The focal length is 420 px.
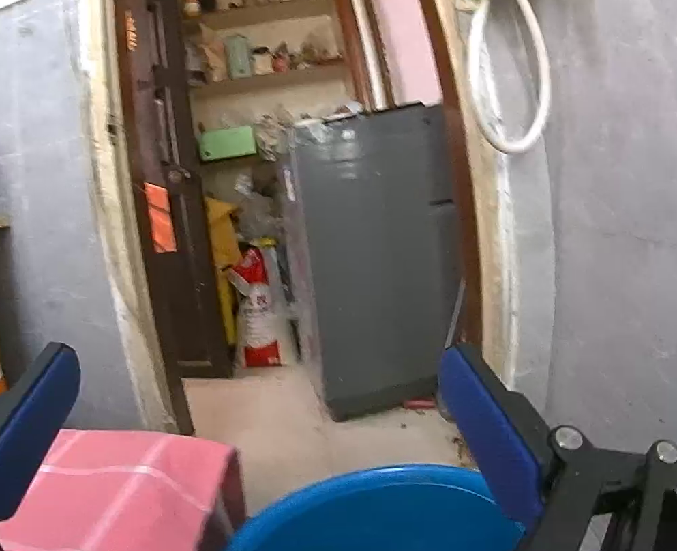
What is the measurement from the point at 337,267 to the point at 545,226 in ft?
1.782

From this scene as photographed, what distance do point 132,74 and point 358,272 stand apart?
734 millimetres

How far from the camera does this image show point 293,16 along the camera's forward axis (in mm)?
1832

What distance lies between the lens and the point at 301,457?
1048 millimetres

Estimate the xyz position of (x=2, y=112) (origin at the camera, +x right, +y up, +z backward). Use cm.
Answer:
(-63.6, 30.6, -56.6)

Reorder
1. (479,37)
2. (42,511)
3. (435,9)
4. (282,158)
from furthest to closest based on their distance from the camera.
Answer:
(282,158), (435,9), (479,37), (42,511)

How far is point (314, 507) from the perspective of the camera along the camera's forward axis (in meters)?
0.365

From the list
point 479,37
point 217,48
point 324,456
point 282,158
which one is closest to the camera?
point 479,37

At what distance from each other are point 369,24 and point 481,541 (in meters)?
1.919

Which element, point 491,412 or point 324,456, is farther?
point 324,456

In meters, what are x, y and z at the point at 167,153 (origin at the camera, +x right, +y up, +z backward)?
(-0.622, 0.445, -1.401)

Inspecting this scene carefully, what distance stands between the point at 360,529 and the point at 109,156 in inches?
27.16

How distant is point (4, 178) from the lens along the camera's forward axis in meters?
0.593

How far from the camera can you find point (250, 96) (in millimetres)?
1854

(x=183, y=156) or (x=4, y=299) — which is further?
(x=183, y=156)

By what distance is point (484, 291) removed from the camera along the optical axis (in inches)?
32.15

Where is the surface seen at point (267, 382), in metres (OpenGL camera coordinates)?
(-0.252, -0.402, -1.513)

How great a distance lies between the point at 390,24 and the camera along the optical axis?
147.7 cm

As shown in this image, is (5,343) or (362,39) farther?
(362,39)

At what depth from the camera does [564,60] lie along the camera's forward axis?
0.579m

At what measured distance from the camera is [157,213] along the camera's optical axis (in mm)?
1430

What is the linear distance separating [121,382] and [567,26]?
1.029 m

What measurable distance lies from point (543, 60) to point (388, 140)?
534 mm
